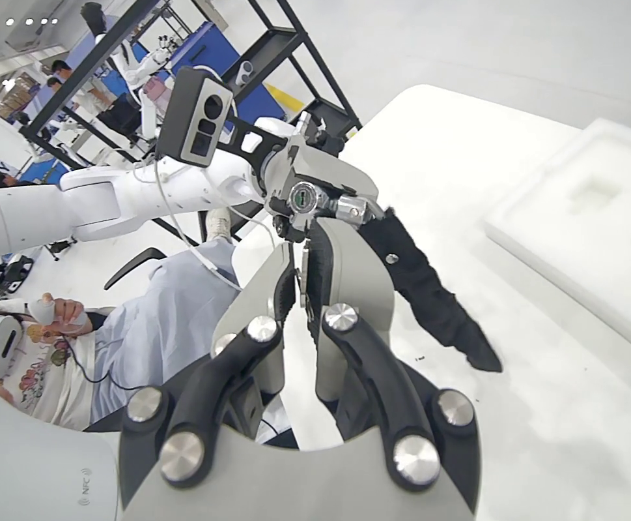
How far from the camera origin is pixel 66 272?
294.0cm

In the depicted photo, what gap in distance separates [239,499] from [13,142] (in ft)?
20.999

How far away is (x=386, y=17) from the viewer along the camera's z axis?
7.474 ft

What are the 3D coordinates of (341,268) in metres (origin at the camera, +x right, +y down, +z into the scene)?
(0.008, 0.002, 0.102)

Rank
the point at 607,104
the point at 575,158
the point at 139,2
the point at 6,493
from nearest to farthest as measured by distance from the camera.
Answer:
the point at 6,493 < the point at 575,158 < the point at 139,2 < the point at 607,104

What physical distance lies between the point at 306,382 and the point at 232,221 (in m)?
0.833

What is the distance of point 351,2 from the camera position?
9.260 feet

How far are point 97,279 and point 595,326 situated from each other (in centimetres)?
306.8

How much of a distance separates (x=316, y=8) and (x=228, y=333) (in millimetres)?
4350

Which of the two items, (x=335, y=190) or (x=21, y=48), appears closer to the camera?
(x=335, y=190)

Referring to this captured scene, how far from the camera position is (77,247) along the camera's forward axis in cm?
315.8

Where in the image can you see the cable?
(426, 289)

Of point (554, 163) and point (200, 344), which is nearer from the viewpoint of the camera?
point (554, 163)

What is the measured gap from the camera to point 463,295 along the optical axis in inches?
16.55

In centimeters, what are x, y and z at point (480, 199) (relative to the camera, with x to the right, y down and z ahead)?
(25.0, -9.4, 46.7)

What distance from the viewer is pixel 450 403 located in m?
0.071

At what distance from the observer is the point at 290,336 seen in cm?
54.6

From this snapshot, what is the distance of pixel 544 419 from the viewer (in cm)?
31.7
